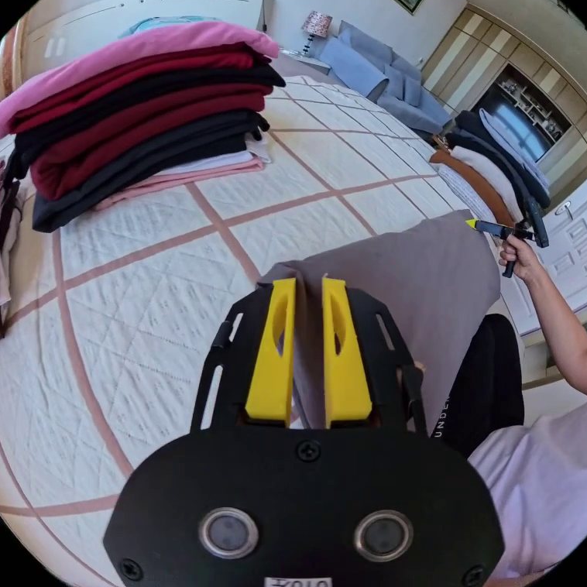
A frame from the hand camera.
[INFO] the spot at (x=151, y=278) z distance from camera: 187 mm
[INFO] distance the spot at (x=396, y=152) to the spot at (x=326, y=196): 440 mm
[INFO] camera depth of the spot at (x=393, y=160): 489 mm
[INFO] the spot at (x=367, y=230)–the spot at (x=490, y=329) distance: 488 mm
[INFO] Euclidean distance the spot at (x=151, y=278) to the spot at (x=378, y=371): 210 mm
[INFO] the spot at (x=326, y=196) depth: 316 mm
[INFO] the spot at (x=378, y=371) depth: 72 mm
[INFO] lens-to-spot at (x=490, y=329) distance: 439 mm
